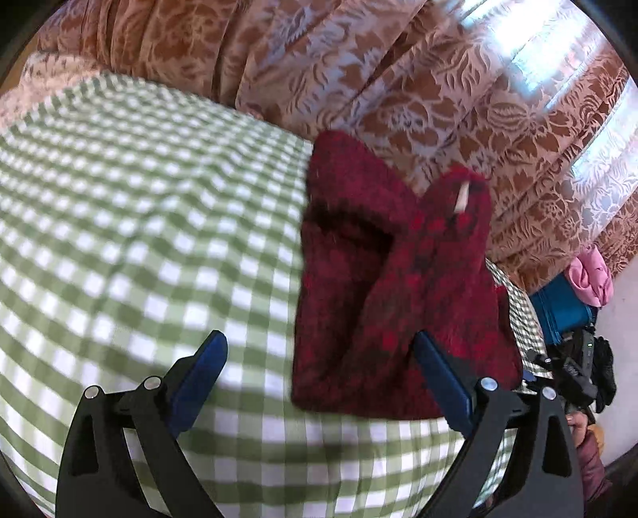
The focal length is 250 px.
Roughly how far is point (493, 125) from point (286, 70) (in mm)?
420

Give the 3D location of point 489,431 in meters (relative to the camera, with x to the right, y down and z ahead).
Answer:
(0.046, 0.044, 0.042)

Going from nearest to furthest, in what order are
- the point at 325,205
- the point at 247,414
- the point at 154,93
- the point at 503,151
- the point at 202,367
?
the point at 202,367
the point at 247,414
the point at 325,205
the point at 154,93
the point at 503,151

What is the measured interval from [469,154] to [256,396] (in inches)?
22.44

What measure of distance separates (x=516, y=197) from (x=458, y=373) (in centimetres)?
55.3

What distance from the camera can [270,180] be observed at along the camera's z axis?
27.0 centimetres

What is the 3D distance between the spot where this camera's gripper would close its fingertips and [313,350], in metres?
0.030

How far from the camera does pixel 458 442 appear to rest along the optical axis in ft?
0.577

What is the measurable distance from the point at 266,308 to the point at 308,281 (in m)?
0.041

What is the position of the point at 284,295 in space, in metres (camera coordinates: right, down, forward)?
(-0.026, 0.022, 0.189)

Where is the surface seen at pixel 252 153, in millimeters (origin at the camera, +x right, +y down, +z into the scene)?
(-86, -146, 284)

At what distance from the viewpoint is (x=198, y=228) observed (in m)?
0.181

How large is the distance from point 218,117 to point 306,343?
13.71 inches

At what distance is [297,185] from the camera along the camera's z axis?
28.8 cm

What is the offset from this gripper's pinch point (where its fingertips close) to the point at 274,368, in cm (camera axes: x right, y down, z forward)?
(-2.7, 3.0, 1.4)

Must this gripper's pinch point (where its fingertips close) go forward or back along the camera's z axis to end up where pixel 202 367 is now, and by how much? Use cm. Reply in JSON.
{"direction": "back", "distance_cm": 4.4}

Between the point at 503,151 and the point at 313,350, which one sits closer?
the point at 313,350

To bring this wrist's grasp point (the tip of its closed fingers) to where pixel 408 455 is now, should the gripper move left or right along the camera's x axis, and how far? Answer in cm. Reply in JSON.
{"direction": "right", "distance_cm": 7.4}

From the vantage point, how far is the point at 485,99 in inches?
12.82

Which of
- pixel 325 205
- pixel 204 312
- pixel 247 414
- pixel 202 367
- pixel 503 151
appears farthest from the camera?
pixel 503 151

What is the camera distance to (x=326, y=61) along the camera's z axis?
0.292 metres

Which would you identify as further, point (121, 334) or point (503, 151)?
point (503, 151)

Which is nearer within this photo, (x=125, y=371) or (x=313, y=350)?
(x=125, y=371)

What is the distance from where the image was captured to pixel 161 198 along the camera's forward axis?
0.589 feet

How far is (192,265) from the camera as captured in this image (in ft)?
0.516

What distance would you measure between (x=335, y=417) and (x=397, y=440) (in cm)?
6.3

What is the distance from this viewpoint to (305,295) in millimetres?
186
